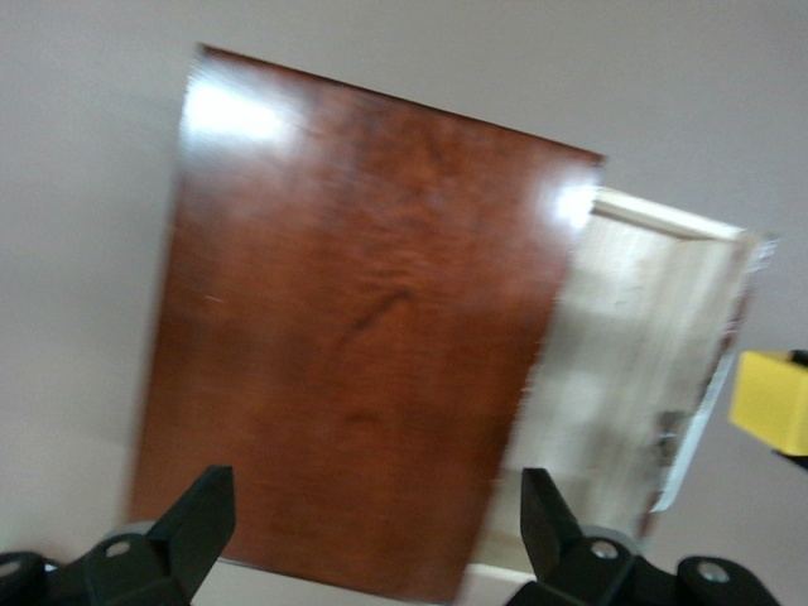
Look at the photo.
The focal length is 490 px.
Find how much the yellow block near (x=770, y=403) is above or below the end effector axis, per the wrist camera. -> Up: 0.6 centimeters.
With respect to the gripper, is the yellow block near (x=770, y=403) located on the left or on the right? -> Right.
If the hand keeps moving straight where it points, how far until the fingertips are level with the yellow block near (x=770, y=403)? -> 8.5 centimeters.
